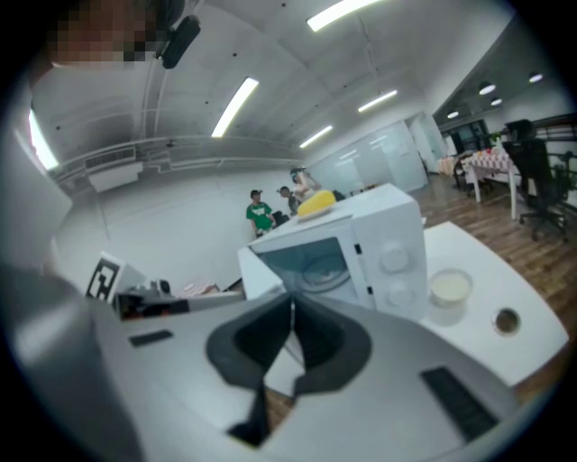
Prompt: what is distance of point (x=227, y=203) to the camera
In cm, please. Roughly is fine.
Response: 321 cm

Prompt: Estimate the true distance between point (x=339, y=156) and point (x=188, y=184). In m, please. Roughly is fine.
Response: 5.03 m

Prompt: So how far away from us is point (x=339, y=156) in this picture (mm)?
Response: 4740 mm

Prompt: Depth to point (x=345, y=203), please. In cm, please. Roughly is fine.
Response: 37 cm

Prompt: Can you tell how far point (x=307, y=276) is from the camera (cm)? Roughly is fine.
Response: 50 cm

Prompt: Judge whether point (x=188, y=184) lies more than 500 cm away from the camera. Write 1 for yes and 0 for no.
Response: 0

